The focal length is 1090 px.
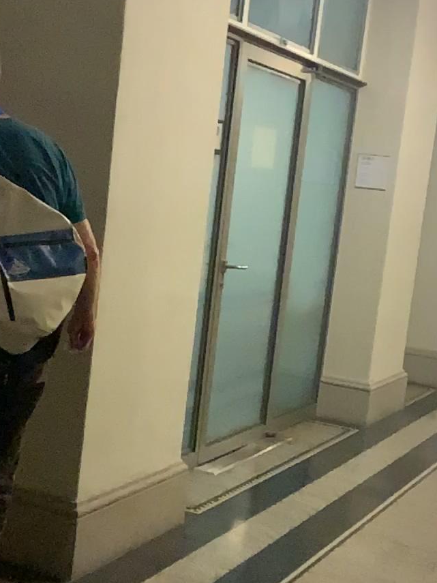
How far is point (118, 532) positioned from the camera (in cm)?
436

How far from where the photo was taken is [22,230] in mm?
2954

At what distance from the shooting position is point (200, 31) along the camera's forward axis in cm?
422

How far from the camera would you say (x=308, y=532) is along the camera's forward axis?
4620mm

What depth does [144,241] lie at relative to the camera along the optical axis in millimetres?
4117

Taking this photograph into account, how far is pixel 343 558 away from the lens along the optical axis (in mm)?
4347

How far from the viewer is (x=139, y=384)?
424 cm
